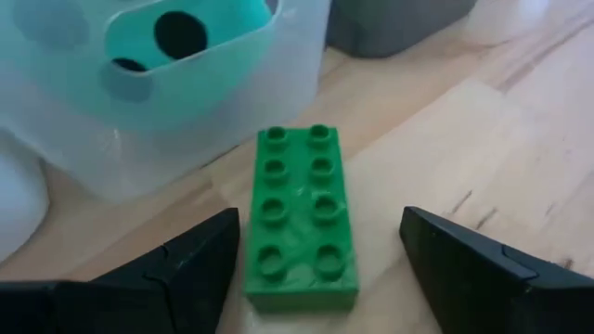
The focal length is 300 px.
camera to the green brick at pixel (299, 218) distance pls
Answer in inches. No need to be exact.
Depth: 4 in.
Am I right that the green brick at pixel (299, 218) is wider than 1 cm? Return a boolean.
true
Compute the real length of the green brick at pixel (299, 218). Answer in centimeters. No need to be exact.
That's around 6 cm.
